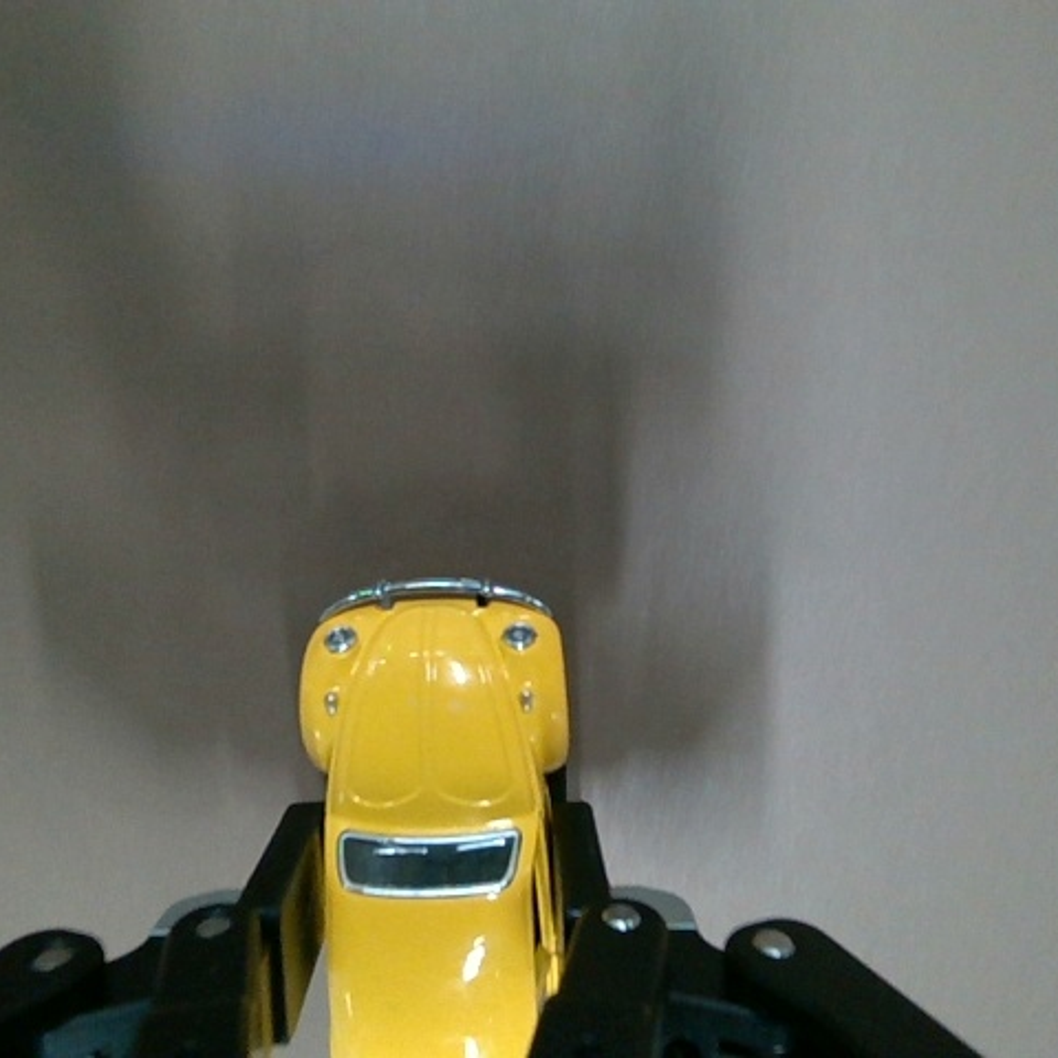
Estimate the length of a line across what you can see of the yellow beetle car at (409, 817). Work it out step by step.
True span ≈ 3.4 cm
Opposite edges: (327, 817), (549, 817)
Apparent span = 549 − 327 = 222 px
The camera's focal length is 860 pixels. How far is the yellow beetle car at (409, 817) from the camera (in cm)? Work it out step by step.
Distance from the camera = focal length × true span / apparent span = 860 × 3.4 / 222 = 13.2 cm
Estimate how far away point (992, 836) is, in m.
0.164
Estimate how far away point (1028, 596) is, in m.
0.157
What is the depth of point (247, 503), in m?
0.160
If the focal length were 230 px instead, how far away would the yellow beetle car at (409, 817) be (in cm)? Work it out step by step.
Distance from the camera = focal length × true span / apparent span = 230 × 3.4 / 222 = 3.5 cm
